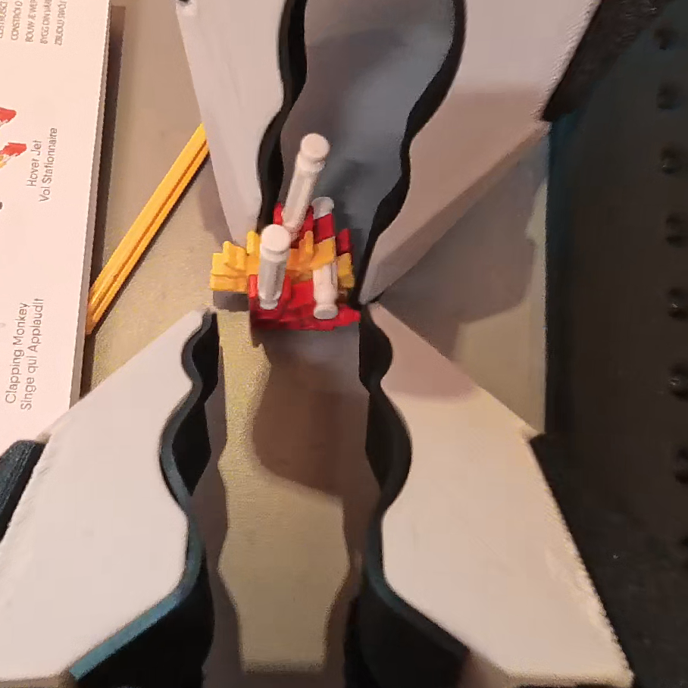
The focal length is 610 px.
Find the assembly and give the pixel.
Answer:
(297, 273)

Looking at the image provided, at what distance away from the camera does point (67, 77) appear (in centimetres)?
16.3

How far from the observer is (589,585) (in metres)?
0.07

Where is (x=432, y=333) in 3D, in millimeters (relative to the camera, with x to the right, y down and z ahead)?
(24, -2, 177)

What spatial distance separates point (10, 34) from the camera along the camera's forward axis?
0.533 feet

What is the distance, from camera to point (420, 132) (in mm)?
125

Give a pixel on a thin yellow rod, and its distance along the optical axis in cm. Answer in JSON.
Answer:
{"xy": [148, 226], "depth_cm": 16.4}

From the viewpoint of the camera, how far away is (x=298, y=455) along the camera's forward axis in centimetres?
15.9

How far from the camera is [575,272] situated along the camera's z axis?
178 millimetres

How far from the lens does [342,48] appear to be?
201mm

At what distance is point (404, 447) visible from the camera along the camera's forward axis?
9.4cm
